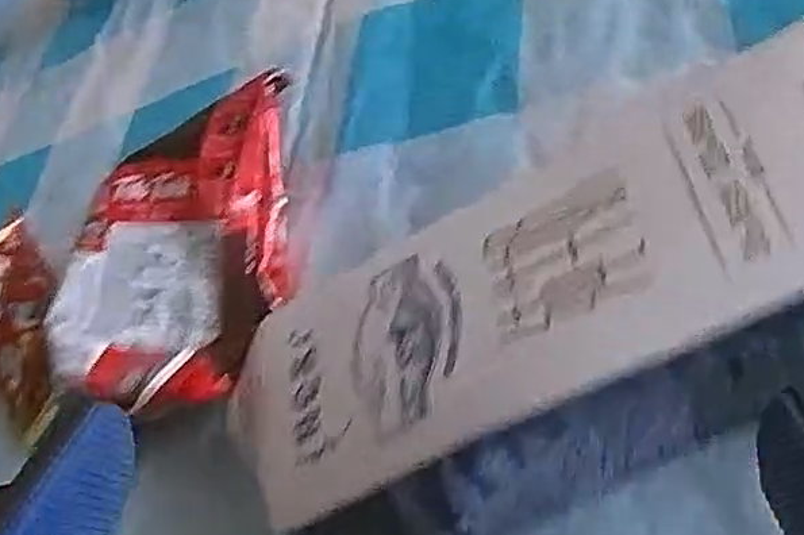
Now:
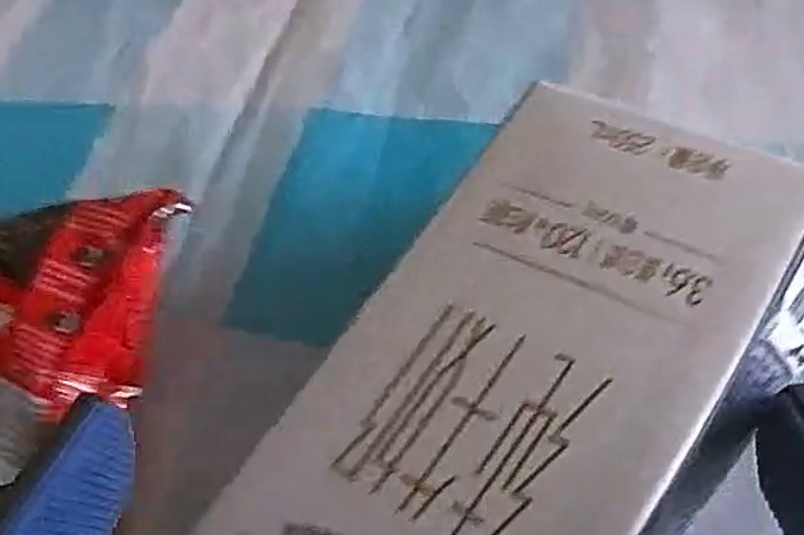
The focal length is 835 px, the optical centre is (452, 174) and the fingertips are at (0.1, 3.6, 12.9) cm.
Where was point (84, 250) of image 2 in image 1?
[228, 123]
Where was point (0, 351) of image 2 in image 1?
[188, 206]
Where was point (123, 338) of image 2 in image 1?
[266, 168]
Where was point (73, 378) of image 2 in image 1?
[239, 200]
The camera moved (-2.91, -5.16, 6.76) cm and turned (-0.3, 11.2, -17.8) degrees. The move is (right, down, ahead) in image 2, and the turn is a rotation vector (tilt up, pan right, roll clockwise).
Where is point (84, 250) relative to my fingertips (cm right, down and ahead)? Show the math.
Same point in image 1: (228, 123)
Lens distortion: large, but it has little effect on this depth
Without the rotation = (228, 123) rotated by (0.3, -11.2, 17.8) degrees = (73, 17)
Parallax in y = 17 - 250 = -233 px
Pixels from centre = 17 - 174 = -157 px
Depth = (focal length * move down - pixels from centre * move ahead) / parallax = (835 * (-5.16) - (-157) * 6.76) / (-233) = (-4308.6 - (-1061.32)) / (-233) = -3247.28 / (-233) = 13.9 cm
Right of the camera ~ -6.6 cm
Down from the camera ~ 1.4 cm
Offset = (right, down, depth) - fingertips = (-6.6, 1.4, 13.9) - (0.1, 3.6, 12.9) = (-6.7, -2.2, 1.0) cm
Is that point where the fingertips would close? no
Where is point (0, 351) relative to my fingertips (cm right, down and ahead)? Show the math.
Same point in image 1: (188, 206)
Lens distortion: too large to triangulate
Estimated depth ~ 12.8 cm
Right of the camera ~ -7.9 cm
Down from the camera ~ 3.1 cm
Offset = (right, down, depth) - fingertips = (-7.9, 3.1, 12.8) - (0.1, 3.6, 12.9) = (-8.0, -0.5, -0.1) cm
Is that point where the fingertips would close? no
